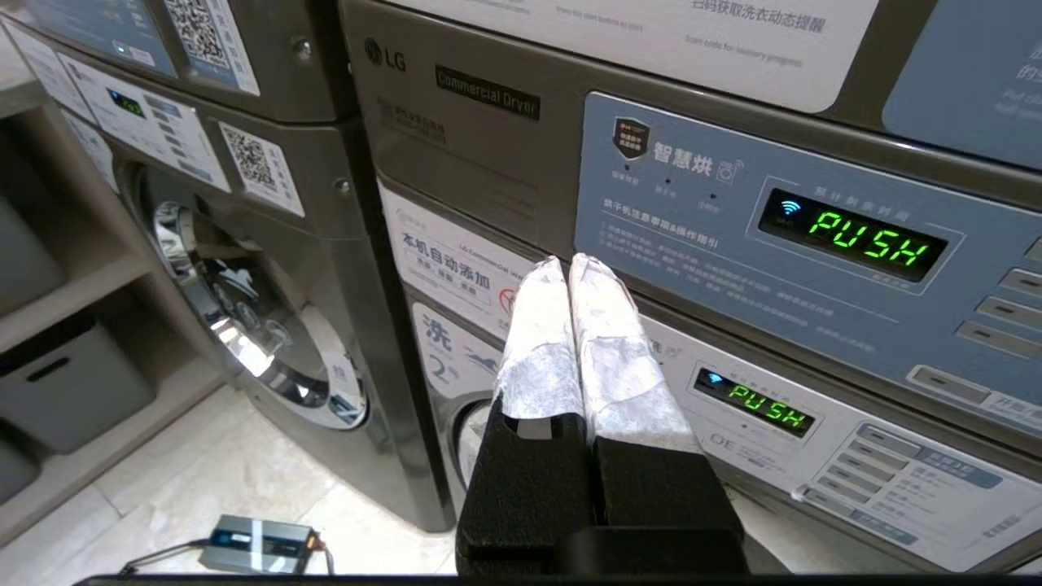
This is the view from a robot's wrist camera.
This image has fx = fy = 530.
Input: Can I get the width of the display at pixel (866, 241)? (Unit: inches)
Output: 0.8 inches
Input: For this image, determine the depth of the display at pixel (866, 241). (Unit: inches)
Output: 8.9 inches
